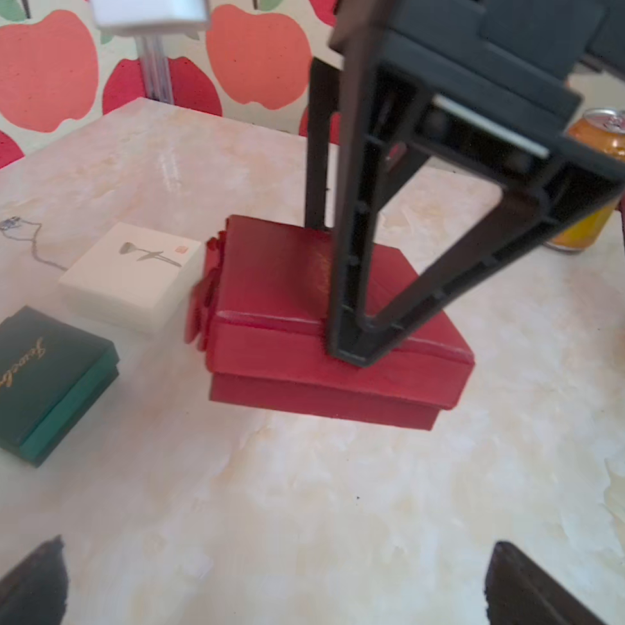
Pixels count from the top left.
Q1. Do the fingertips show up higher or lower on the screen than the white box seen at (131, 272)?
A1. lower

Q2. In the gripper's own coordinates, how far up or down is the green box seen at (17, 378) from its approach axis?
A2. 75 mm down

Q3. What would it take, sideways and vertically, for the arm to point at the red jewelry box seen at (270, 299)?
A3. 3 mm to the left; 31 mm up

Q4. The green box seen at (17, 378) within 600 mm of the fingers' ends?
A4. yep

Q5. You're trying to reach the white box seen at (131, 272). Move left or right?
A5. left

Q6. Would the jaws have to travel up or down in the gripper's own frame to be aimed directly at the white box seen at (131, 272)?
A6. down

